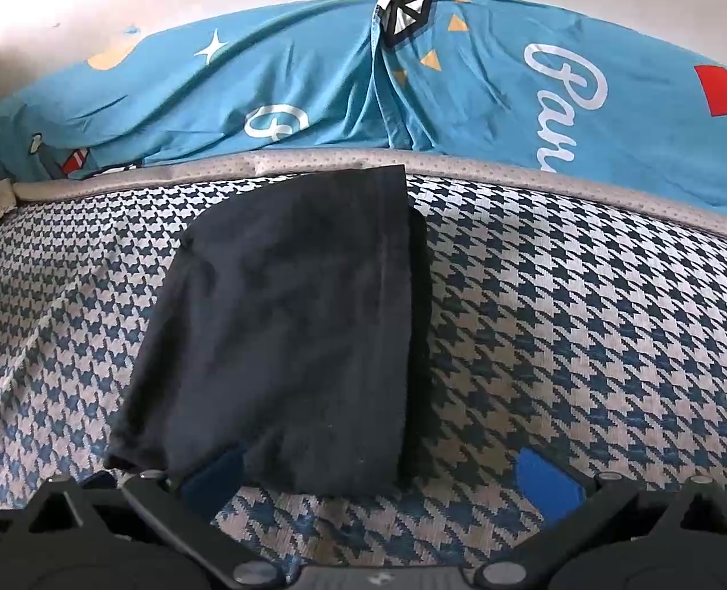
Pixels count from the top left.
How far does the camera sit from the spot at [323, 316] in centimeters? Number only. Answer: 23.2
Please identify which of the spot at [66, 379] and the spot at [335, 148] is nearest the camera. Answer: spot at [66, 379]
Is the spot at [677, 320] nearer than 57 cm to the camera or not? Yes or no? Answer: Yes
From this vantage point, how far off is the spot at [529, 153] in centimeters? Number only. Answer: 37.3
what is distance between the spot at [323, 316] and the spot at [677, 320]
In centimeters, please. Number only. Answer: 24.7
Find the distance between the spot at [335, 148] and the spot at [347, 479]. In centimeters, please. Number only. Answer: 32.4
Could you estimate how far the spot at [347, 479] is from the camera in centimeters? Number only. Answer: 17.4
